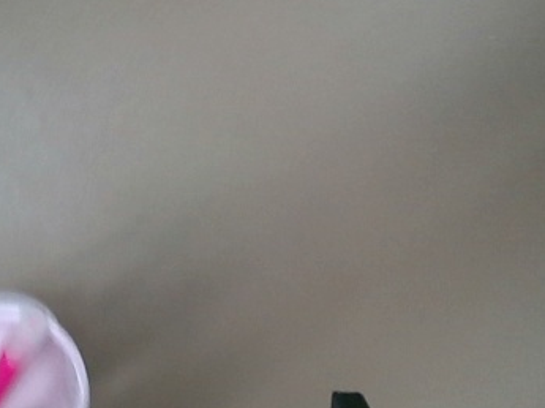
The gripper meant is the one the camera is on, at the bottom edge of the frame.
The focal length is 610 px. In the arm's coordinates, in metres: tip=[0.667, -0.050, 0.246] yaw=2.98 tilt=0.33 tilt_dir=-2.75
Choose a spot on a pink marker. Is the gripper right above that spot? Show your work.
Pink marker: at (26, 339)
Where the gripper would land: (71, 298)
Gap right in the image ≈ -0.031 m
Gap up in the image ≈ -0.017 m
Image right, in the arm's axes = (cos(yaw), sin(yaw)) = (cos(2.98), sin(2.98)) = (-0.987, 0.161)
Image up, in the arm's axes = (-sin(yaw), cos(yaw)) = (-0.161, -0.987)
Move = gap right * image right + gap up * image up = -0.031 * (-0.987, 0.161) + (-0.017) * (-0.161, -0.987) = (0.033, 0.012) m
New position = tip + move = (0.667, -0.050) + (0.033, 0.012) = (0.700, -0.038) m
Distance to move = sqrt(0.033^2 + 0.012^2) = 0.035 m
Lined up (within 0.02 m)? 0.035 >= 0.02, so no
